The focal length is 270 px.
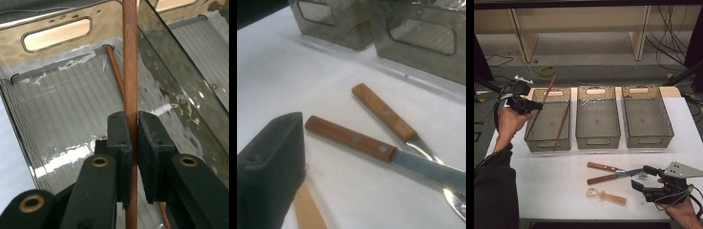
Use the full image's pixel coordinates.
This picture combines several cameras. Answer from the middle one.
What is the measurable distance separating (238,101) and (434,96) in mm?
239

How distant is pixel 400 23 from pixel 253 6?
0.960m

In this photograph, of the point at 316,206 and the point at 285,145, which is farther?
the point at 316,206

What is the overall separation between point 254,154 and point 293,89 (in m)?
0.264

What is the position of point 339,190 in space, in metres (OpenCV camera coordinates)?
(-0.009, 0.059, 0.207)

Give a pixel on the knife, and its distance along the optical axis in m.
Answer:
(355, 140), 0.225 m

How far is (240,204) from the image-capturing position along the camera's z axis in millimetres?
68

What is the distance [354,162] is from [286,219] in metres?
0.068

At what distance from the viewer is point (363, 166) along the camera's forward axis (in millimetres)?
218

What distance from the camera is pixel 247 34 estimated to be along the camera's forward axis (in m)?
0.510

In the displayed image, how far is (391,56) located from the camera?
31.5cm

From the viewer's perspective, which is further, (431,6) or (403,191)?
(431,6)

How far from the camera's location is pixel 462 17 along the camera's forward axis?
0.688 feet

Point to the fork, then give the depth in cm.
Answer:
(383, 111), 24.3 cm

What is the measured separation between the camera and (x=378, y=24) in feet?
0.972

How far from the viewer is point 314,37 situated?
16.66 inches

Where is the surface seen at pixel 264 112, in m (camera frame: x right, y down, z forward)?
(-0.100, -0.002, 0.309)

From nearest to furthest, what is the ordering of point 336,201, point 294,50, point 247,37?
point 336,201
point 294,50
point 247,37

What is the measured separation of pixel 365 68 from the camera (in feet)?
1.060
